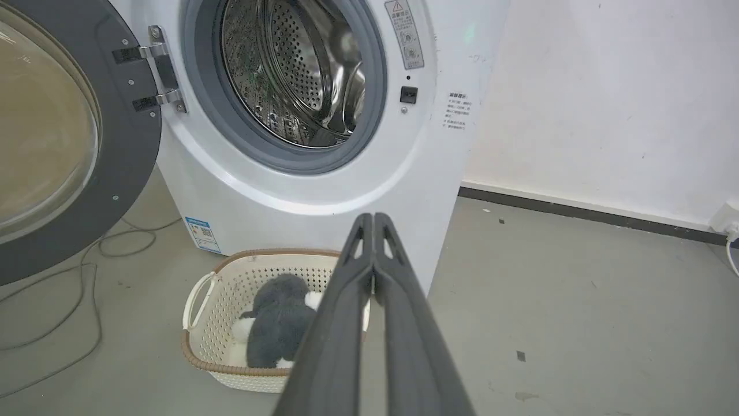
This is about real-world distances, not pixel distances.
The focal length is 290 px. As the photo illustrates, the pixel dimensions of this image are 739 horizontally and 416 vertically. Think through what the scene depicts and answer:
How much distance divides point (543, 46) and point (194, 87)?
80.9cm

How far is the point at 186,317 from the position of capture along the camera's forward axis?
1.483 feet

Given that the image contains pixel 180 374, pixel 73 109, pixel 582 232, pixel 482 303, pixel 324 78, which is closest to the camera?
pixel 73 109

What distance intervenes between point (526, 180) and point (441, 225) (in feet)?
1.973

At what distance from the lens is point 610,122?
0.768m

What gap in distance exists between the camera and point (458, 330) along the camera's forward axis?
2.065 ft

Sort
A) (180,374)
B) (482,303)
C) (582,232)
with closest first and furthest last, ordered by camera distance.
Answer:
(180,374), (482,303), (582,232)

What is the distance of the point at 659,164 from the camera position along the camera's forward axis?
2.629 ft

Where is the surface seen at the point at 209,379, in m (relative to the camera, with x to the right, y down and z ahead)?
(-0.301, 0.329, 0.524)

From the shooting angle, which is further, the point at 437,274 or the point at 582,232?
the point at 582,232

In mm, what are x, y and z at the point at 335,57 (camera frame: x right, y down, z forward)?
(-88, -396, 748)

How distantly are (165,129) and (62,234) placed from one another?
23.8 centimetres

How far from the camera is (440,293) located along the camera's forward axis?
70.4 centimetres

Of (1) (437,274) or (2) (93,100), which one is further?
(1) (437,274)

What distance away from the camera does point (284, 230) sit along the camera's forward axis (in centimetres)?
60.4

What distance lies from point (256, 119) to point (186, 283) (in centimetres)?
44.9

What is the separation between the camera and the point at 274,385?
1.479 feet

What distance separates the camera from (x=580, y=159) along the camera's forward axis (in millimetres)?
844

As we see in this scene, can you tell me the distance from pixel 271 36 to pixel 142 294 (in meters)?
0.742

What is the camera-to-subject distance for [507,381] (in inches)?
21.58

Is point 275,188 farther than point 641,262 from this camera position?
No

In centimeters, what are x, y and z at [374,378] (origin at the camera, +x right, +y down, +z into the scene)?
(1.2, 32.0, 52.2)

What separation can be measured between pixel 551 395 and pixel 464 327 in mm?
196
